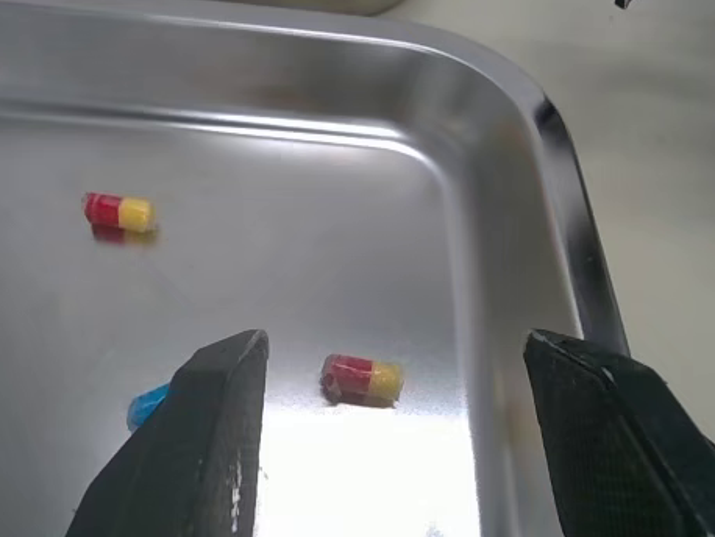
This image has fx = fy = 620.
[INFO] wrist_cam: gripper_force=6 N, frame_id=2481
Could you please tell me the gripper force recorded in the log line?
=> The recorded gripper force is 6 N.
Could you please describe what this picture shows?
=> A shiny metal tray holds a few small, colourful capsule-like items, with two dark gripper fingers reaching in from the bottom of the view.
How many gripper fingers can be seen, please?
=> Two gripper fingers can be seen.
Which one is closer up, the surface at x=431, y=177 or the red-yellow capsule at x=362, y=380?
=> the red-yellow capsule at x=362, y=380
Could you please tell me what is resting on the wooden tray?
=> The tray is actually metal, and small capsule-like items are resting on it.
